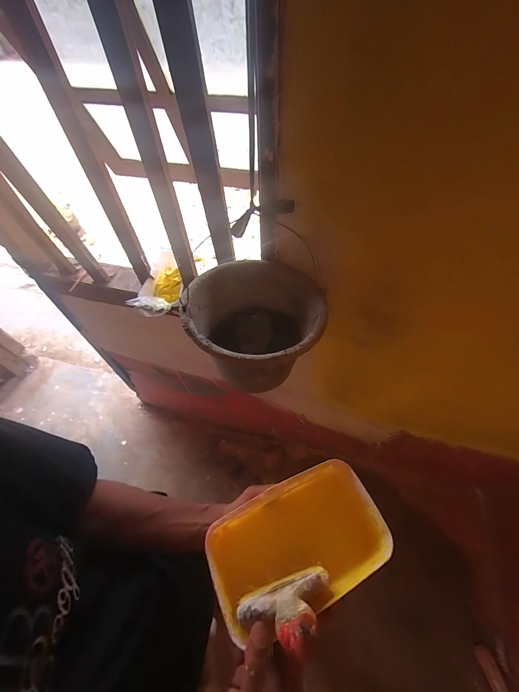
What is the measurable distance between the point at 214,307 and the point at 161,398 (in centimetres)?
110.2

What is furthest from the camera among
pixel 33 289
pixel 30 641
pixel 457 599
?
pixel 33 289

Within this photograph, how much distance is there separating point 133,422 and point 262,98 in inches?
60.83

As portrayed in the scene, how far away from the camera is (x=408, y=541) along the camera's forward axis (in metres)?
1.36

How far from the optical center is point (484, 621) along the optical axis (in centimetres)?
103.5

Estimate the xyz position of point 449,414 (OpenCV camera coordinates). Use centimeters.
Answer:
(61.4, 22.2, 90.7)

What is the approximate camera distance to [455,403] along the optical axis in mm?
869

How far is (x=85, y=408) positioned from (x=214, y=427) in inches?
28.67

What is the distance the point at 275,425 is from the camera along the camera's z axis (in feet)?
4.67

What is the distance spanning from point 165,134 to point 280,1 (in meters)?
0.69

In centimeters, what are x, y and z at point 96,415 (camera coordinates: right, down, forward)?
(-89.0, 37.7, 153.3)

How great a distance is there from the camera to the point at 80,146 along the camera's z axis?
50.4cm

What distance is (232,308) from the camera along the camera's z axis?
0.56 meters

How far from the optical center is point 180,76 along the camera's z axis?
472 millimetres

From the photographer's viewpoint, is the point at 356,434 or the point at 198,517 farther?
the point at 356,434

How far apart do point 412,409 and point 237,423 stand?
848 mm

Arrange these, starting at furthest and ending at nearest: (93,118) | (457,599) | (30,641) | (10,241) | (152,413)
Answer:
(152,413), (457,599), (93,118), (10,241), (30,641)

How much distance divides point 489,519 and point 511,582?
0.21 m

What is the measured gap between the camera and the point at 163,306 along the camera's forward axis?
67.1cm

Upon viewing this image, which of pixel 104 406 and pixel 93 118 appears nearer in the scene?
pixel 93 118

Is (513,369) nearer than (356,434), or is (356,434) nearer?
(513,369)

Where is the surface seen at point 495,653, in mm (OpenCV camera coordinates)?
(820, 1068, 976)

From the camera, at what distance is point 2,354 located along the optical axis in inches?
60.22
